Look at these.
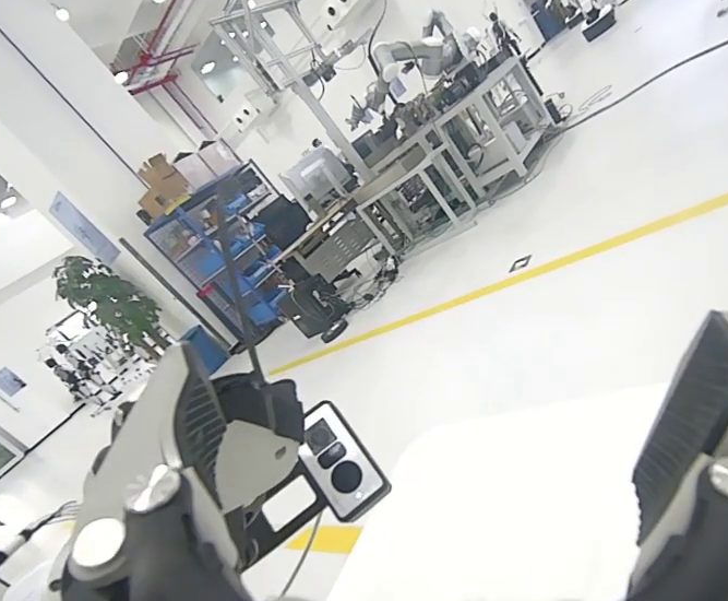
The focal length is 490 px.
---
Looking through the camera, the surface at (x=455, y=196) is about 4.1 m away.
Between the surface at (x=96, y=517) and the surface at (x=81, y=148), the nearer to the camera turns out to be the surface at (x=96, y=517).
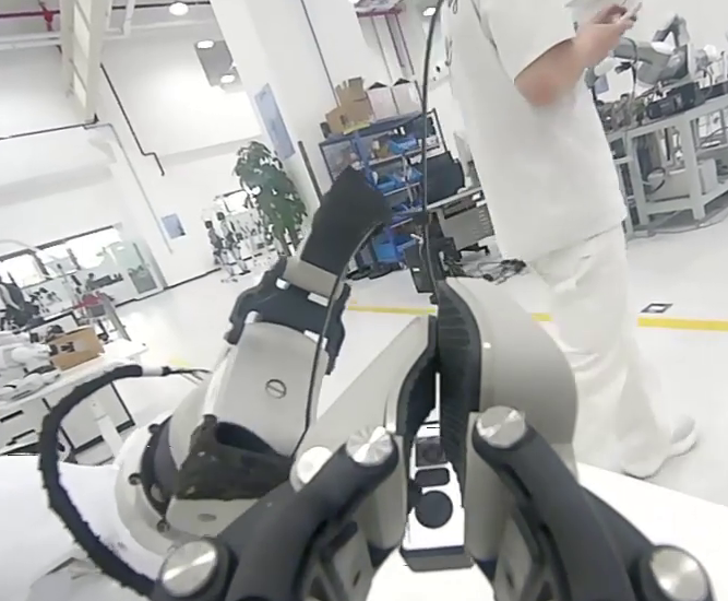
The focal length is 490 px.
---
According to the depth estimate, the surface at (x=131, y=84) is 6.7 m from the camera.
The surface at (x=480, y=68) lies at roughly 1.1 m from the camera.
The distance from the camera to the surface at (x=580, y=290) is 1.2 m.
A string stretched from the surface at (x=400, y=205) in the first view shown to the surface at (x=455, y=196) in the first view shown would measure 0.5 m.
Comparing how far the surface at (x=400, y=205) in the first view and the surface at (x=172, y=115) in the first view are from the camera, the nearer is the surface at (x=400, y=205) in the first view.
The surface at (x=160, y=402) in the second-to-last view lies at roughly 0.1 m from the camera.
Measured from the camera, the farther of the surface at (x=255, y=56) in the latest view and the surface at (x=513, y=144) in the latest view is the surface at (x=255, y=56) in the latest view.
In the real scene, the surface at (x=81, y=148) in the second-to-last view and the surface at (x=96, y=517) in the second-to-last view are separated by 5.6 m, point to point.
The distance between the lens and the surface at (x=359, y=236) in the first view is 4.4 m.
